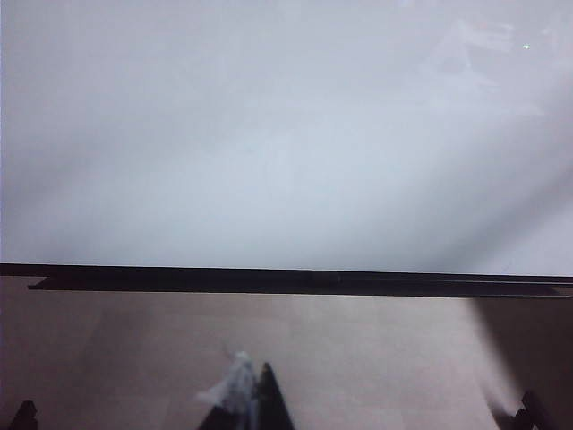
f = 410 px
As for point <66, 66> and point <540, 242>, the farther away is point <540, 242>.
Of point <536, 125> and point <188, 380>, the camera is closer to point <536, 125>.
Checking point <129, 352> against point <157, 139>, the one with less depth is point <157, 139>.
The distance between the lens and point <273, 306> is 1.50 m.
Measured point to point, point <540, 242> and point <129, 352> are 1.21 m apart.
